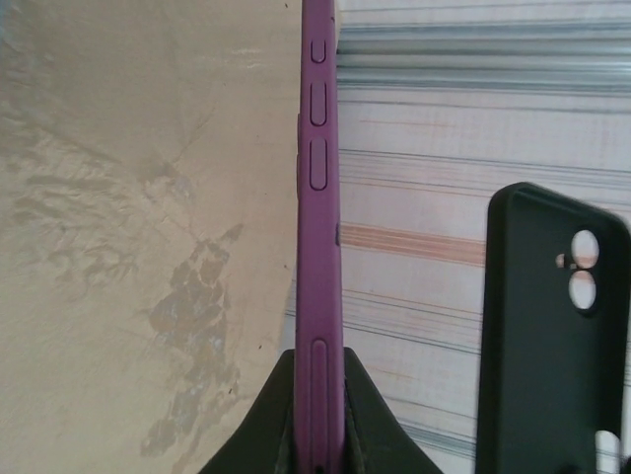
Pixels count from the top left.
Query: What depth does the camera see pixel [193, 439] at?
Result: ~0.294 m
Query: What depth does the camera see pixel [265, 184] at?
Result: ~0.354 m
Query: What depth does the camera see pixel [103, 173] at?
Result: ~0.182 m
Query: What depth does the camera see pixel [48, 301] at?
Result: ~0.164 m
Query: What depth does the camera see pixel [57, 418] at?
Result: ~0.176 m
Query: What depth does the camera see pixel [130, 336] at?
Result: ~0.215 m
